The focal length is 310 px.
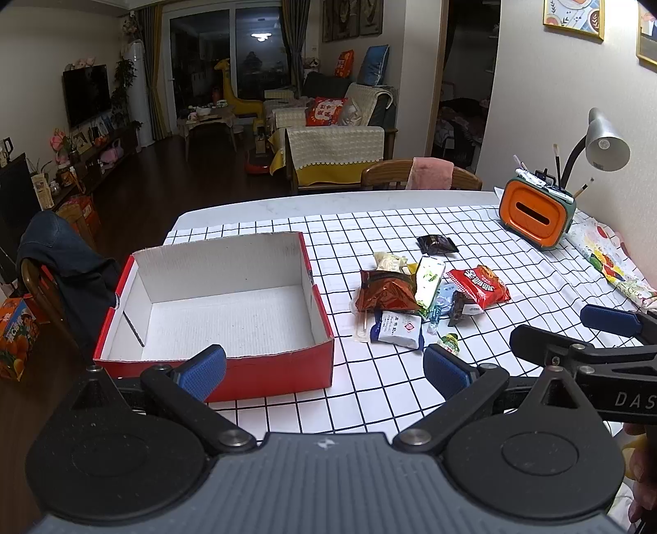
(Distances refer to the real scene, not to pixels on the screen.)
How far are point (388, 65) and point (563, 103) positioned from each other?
5.451 feet

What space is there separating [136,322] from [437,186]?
97.0cm

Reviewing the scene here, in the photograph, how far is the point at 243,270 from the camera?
1.582 feet

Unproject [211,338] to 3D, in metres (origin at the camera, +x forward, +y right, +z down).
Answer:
(0.431, -0.169, 0.096)

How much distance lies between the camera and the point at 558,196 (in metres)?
0.561

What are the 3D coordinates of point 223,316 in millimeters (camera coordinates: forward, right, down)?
(464, -160, 68)

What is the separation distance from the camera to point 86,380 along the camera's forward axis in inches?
2.65

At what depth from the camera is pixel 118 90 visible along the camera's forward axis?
2.956 m

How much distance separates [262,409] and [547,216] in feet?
2.378

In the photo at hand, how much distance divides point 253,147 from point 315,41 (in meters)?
2.303

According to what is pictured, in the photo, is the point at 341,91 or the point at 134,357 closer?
the point at 134,357

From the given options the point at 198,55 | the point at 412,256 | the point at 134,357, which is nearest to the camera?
the point at 134,357

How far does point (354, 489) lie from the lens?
1.74 inches

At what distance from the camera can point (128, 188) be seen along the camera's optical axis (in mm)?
2614

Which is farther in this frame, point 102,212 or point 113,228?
point 102,212

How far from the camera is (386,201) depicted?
0.782 m

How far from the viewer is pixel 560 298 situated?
511mm

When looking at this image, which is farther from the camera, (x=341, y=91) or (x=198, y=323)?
(x=341, y=91)

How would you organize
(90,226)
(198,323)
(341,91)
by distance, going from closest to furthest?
(198,323), (90,226), (341,91)

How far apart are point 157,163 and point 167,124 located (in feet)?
4.458

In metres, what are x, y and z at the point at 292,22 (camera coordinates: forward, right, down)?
(3.402, -0.486, -3.712)

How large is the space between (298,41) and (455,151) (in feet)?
9.262

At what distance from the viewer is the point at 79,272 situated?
2.236 ft
